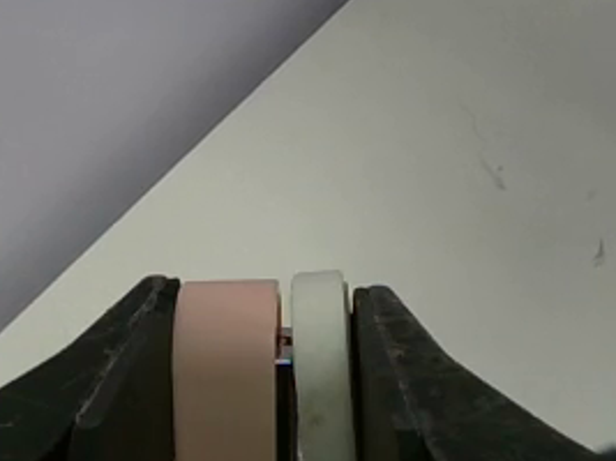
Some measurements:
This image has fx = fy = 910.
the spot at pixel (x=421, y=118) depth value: 15.3 inches
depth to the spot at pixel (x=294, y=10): 17.6 inches
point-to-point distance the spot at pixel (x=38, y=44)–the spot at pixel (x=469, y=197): 7.3 inches
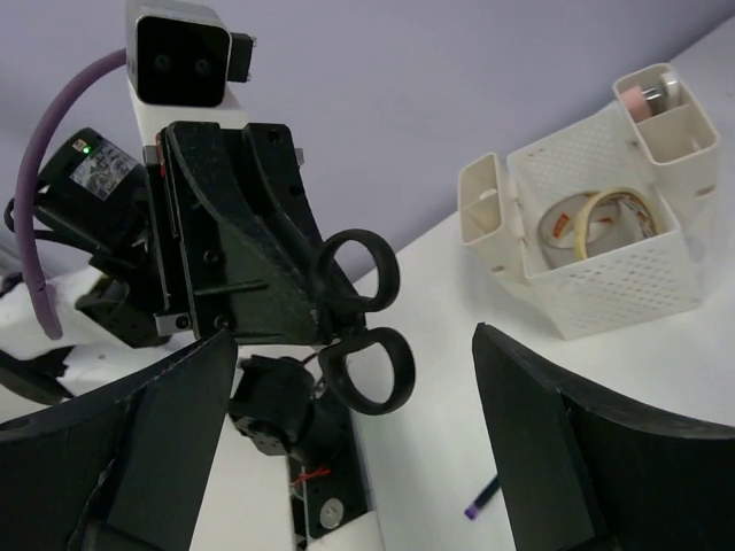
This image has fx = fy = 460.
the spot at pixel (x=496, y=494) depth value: 15.3 inches
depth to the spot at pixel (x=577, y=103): 25.7 inches
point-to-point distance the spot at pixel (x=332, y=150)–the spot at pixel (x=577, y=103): 14.2 inches
